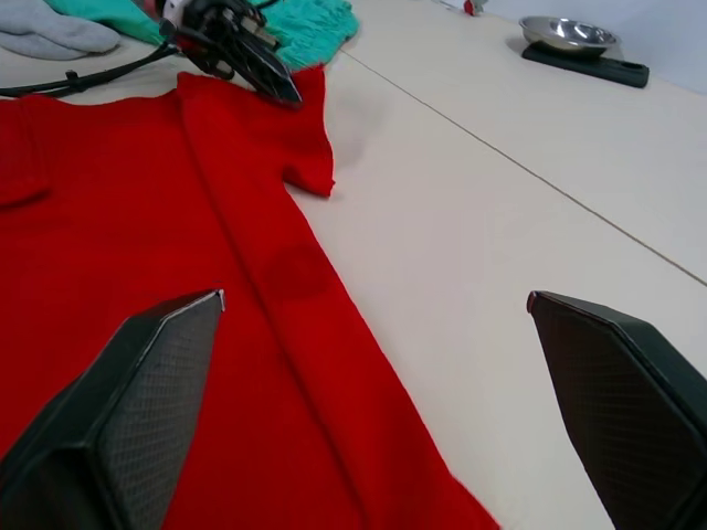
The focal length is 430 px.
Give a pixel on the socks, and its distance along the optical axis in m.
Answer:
(49, 29), 0.403 m

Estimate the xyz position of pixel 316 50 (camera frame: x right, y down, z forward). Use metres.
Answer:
(-0.042, -0.240, 0.485)

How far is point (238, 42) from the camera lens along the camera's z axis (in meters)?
0.320

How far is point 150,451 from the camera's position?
2.52 inches

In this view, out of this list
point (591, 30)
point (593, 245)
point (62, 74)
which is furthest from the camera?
point (591, 30)

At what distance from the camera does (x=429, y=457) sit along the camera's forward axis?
15.6 centimetres

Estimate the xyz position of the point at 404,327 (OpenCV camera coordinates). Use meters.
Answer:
(0.024, 0.031, 0.208)

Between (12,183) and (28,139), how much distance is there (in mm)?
51

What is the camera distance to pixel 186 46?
32.4 centimetres

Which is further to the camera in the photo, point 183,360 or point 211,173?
point 211,173

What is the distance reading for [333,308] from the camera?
20.6cm

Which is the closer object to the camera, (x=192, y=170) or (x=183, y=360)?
(x=183, y=360)

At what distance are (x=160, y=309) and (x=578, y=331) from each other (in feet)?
0.254

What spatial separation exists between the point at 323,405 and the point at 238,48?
275 millimetres

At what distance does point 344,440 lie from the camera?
0.527ft

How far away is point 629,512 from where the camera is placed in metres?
0.066

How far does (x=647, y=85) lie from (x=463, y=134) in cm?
34.1

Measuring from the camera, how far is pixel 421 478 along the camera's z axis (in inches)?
5.93
